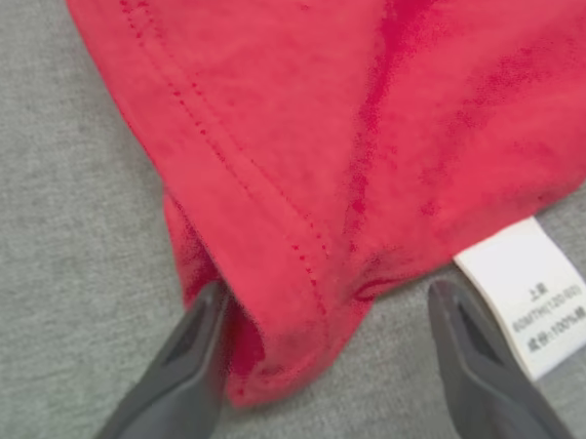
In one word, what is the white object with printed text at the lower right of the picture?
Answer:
Label
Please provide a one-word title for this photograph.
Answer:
Garment
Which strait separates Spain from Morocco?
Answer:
The Strait of Gibraltar
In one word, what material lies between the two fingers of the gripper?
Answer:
Fabric
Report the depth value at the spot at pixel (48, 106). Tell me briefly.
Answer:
The spot at pixel (48, 106) sits 14.2 cm from the camera.
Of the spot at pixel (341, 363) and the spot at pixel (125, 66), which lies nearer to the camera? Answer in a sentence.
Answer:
Comparing the spot at pixel (341, 363) with the spot at pixel (125, 66), the nearer to the camera is the spot at pixel (341, 363).
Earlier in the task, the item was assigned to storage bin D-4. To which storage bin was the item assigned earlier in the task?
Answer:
Bin D-4
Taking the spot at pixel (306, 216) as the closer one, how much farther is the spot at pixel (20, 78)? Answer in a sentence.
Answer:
Seen from the camera, the spot at pixel (20, 78) lies further off than the spot at pixel (306, 216) by about 4.2 cm.
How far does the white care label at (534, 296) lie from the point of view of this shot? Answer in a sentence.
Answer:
From the viewpoint of this photo, the white care label at (534, 296) is 10.6 cm away.
